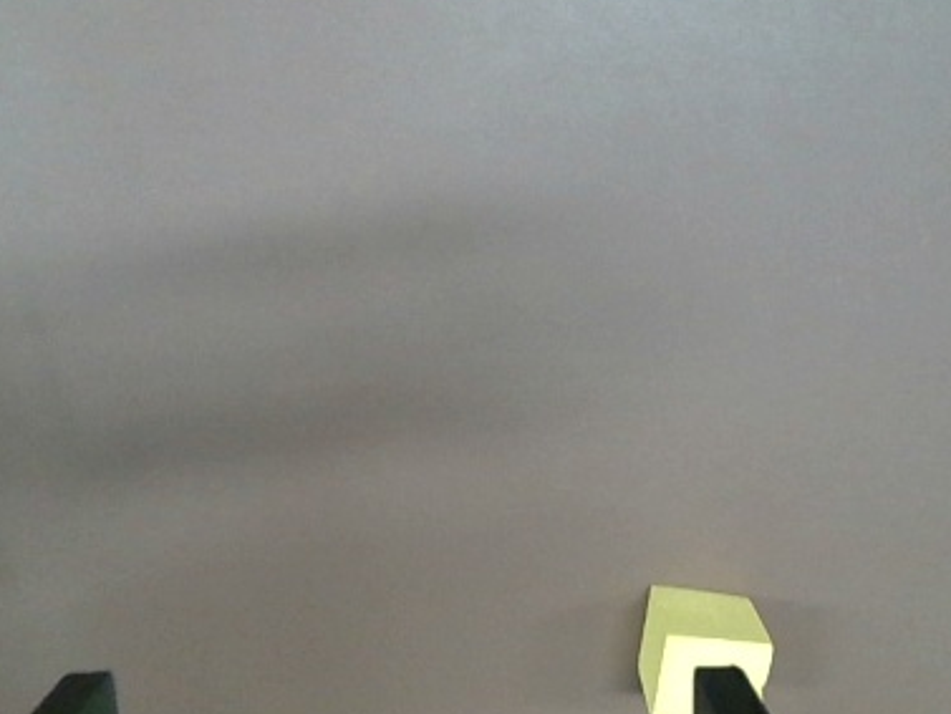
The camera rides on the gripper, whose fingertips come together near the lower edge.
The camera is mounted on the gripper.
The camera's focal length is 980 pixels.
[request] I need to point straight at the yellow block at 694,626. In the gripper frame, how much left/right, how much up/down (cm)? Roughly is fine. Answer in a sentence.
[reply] Move 14 centimeters right and 16 centimeters down.
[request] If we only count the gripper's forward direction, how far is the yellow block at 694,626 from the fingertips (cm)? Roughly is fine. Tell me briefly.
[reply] Close to 39 centimeters.
